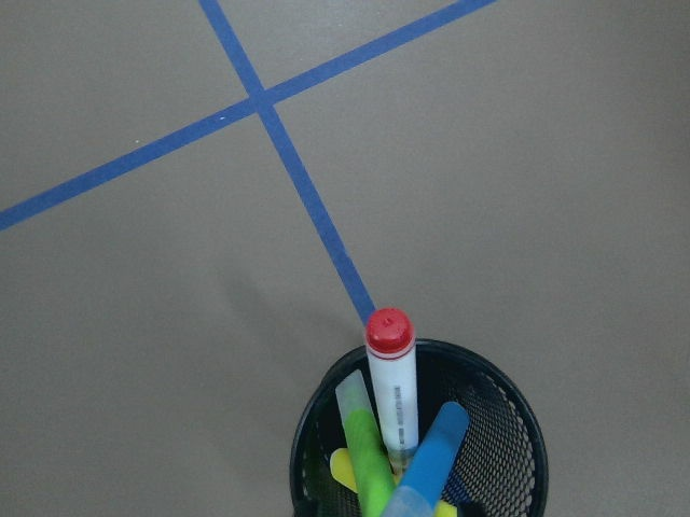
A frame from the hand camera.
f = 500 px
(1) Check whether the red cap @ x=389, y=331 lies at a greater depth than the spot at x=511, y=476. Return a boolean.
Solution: false
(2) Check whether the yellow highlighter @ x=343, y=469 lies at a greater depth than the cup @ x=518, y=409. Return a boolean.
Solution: true
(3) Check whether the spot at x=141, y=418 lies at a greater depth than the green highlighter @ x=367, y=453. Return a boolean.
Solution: true
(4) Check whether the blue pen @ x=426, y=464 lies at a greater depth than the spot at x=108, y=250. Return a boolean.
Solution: false
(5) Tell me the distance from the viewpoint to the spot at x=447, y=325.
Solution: The camera is 27.6 cm from the spot at x=447, y=325.
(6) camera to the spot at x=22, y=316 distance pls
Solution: Roughly 27.0 cm from the viewpoint.
